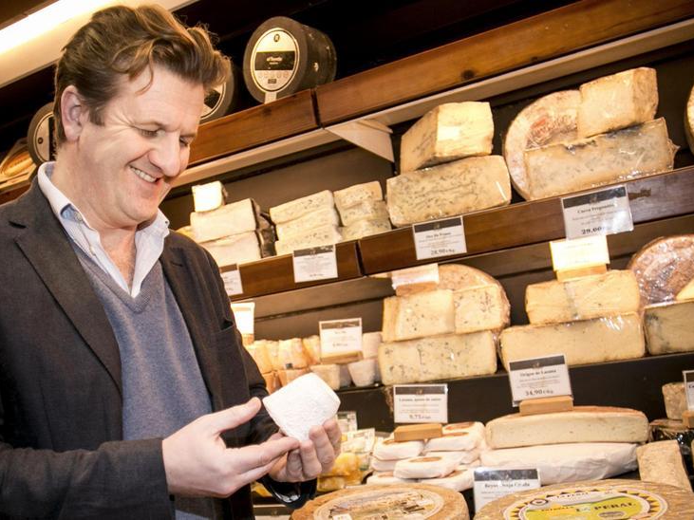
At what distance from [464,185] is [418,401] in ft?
2.43

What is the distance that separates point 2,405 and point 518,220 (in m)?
1.43

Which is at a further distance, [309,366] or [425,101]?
[309,366]

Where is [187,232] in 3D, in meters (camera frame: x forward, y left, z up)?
(2.95, 0.67, 0.12)

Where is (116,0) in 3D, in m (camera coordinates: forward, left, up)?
(2.50, 0.82, 0.92)

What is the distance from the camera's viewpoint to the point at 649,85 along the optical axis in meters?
2.15

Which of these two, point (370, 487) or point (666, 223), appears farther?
point (666, 223)

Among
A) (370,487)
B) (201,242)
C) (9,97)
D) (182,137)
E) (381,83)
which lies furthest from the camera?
(9,97)

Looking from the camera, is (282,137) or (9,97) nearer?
(282,137)

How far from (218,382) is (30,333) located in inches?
17.1

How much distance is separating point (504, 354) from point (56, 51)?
2.08m

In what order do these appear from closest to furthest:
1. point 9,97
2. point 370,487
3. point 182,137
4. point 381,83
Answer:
point 182,137 < point 370,487 < point 381,83 < point 9,97

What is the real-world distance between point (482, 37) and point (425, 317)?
3.04ft

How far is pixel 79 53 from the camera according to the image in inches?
55.5

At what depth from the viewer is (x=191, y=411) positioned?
1451 mm

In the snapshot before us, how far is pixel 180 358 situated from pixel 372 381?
1.32 meters

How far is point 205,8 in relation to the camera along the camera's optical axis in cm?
274

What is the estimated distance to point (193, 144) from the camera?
2.58 metres

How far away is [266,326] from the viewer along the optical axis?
10.5 feet

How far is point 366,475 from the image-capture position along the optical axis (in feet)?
7.75

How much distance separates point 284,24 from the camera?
8.07 feet

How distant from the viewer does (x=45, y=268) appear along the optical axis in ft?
4.34

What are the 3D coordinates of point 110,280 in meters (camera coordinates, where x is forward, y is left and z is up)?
(1.44, 0.48, -0.04)
